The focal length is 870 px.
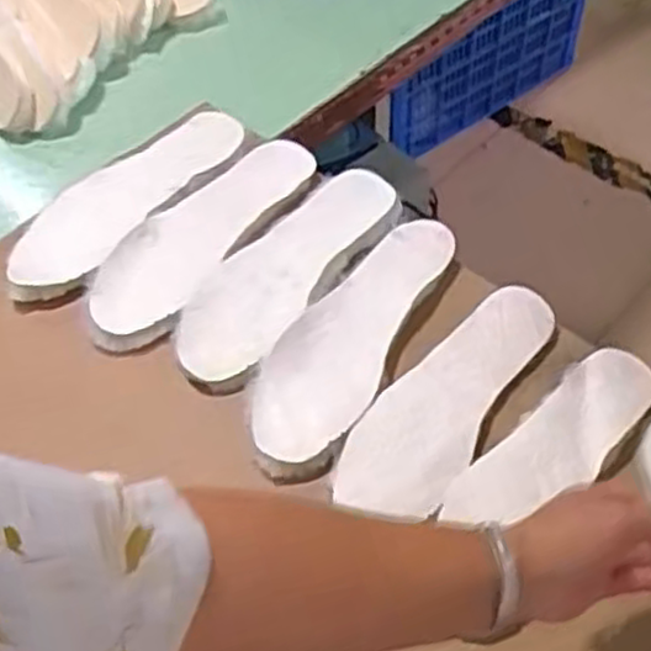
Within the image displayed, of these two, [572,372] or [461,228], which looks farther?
[461,228]

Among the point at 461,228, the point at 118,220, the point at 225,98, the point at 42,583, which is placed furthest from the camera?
the point at 461,228

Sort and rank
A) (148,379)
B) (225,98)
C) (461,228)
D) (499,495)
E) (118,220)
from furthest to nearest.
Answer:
(461,228)
(225,98)
(118,220)
(148,379)
(499,495)

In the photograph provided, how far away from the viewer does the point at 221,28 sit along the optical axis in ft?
3.429

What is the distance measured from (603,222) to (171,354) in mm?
1328

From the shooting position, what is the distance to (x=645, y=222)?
5.978ft

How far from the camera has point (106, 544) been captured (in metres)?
0.307

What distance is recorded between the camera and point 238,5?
1.055m

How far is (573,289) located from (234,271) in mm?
1172

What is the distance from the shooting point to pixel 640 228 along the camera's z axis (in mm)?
1819

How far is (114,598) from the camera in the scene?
0.958 ft

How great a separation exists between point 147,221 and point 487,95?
128.9 cm

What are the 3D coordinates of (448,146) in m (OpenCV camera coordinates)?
(0.263, -0.376, 1.910)

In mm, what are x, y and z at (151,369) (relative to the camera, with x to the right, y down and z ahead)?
(-150, 40, 747)

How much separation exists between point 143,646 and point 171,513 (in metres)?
0.069

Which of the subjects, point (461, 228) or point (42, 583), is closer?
point (42, 583)

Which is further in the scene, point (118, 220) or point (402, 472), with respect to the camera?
point (118, 220)

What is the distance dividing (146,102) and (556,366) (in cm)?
56.1

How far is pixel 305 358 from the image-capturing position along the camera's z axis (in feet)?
2.336

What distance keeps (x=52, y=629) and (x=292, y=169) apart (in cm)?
64.4

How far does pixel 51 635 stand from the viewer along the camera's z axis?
251 millimetres

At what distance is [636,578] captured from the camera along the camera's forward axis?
52.6 cm

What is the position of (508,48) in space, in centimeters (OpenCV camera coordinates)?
(37.9, -56.3, 186.4)
